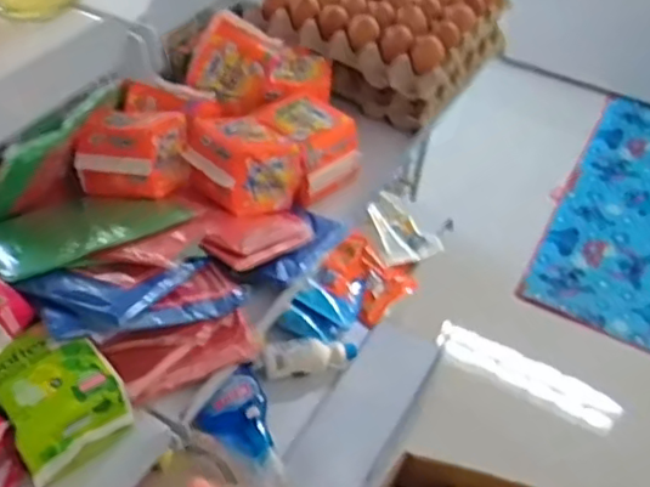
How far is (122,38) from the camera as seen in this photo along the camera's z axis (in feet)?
1.229

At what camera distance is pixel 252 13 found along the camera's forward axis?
104.2 centimetres

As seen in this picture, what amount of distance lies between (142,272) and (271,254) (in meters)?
0.131

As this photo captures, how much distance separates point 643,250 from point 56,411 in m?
1.940

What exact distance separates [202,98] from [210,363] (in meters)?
0.340

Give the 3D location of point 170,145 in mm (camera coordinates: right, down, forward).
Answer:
(-174, -110, 789)

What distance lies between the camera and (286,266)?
0.766 m

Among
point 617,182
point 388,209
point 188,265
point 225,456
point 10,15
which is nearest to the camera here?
point 10,15

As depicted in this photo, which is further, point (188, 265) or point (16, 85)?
point (188, 265)

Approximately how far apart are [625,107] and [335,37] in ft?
6.701

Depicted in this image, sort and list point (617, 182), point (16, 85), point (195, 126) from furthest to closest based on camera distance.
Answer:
point (617, 182) > point (195, 126) > point (16, 85)

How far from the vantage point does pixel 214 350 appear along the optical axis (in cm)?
68.1

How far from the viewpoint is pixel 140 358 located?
66.4 cm

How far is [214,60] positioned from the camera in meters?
0.886

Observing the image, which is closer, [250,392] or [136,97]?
[136,97]

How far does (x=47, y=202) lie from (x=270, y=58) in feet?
1.099

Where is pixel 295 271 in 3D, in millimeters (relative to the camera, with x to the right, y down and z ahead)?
(-34, 29, 767)

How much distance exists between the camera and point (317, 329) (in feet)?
4.035

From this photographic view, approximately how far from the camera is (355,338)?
4.079 ft

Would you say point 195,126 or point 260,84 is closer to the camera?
point 195,126

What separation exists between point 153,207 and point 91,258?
117 millimetres

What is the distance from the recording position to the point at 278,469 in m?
1.022

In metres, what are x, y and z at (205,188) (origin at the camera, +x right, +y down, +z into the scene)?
(-0.136, -0.061, 0.797)
